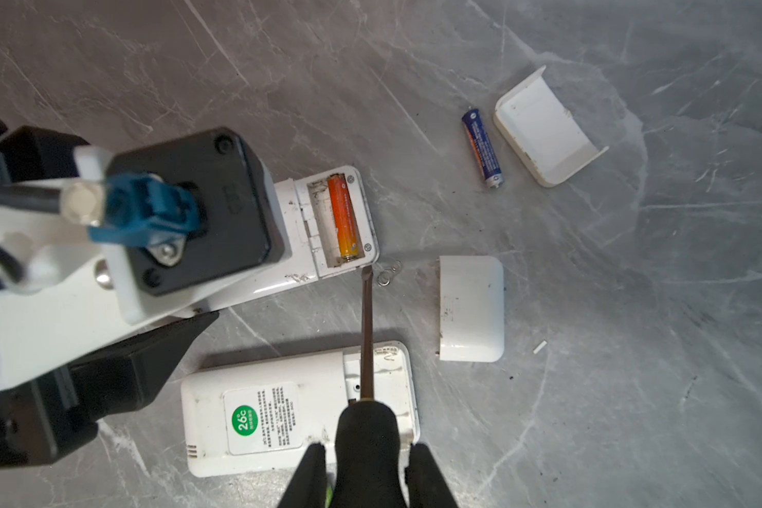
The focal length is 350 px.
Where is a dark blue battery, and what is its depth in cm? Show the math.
Pixel: (472, 117)
Endpoints: (468, 110), (497, 187)
Size in pixels = √((497 − 468)² + (187 − 110)²) = 82 px
True size ≈ 4.4 cm
Distance from the camera = focal length × true size ÷ size in pixels = 350 × 4.4 ÷ 82 = 18.8 cm
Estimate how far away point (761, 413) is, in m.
0.176
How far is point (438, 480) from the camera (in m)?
0.076
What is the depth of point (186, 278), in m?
0.079
